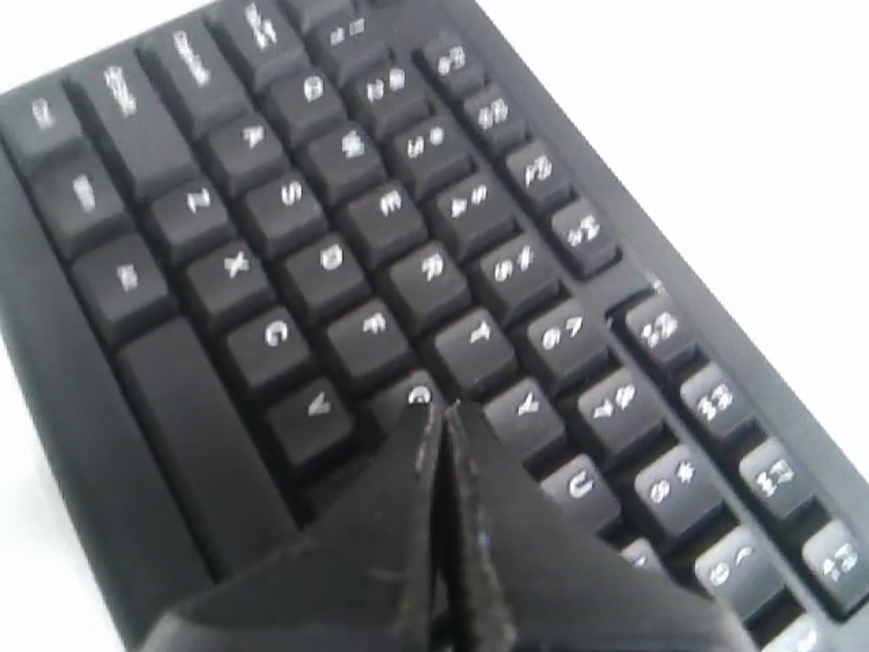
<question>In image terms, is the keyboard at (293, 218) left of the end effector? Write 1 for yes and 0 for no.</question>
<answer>1</answer>
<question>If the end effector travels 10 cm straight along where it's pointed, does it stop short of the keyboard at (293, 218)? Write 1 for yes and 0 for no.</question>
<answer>0</answer>
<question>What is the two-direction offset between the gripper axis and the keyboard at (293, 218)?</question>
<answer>left 3.4 cm and up 3.7 cm</answer>
